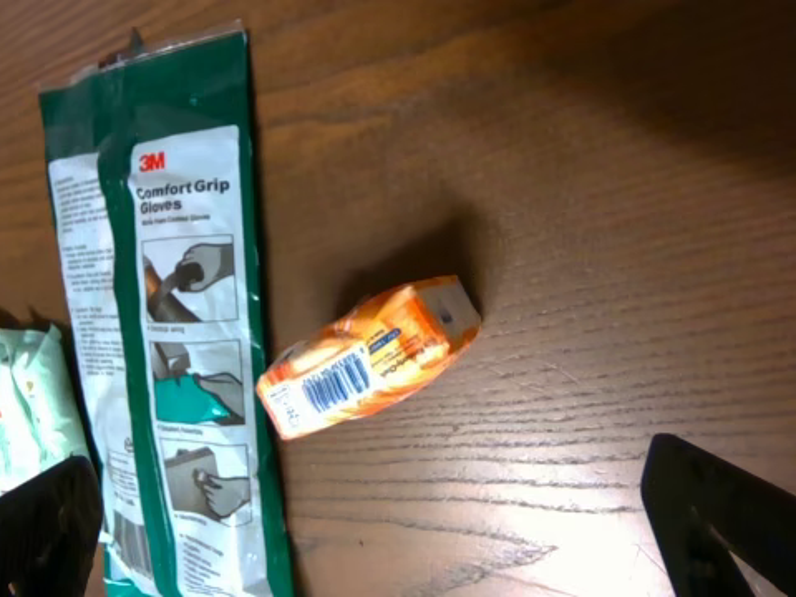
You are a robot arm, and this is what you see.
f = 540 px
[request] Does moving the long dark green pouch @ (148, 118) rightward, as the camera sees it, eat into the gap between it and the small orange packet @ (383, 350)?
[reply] Yes.
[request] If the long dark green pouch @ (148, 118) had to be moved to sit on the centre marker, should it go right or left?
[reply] Right.
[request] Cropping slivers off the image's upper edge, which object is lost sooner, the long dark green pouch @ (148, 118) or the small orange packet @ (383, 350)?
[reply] The long dark green pouch.
